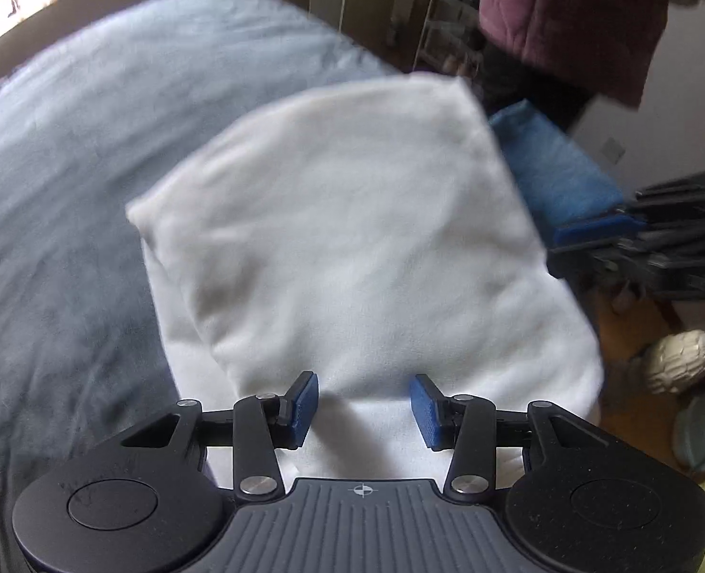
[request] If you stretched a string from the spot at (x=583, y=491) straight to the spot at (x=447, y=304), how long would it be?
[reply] About 133 mm.
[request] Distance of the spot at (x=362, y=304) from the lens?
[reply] About 177 mm.
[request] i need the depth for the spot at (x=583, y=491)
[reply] About 49 mm.
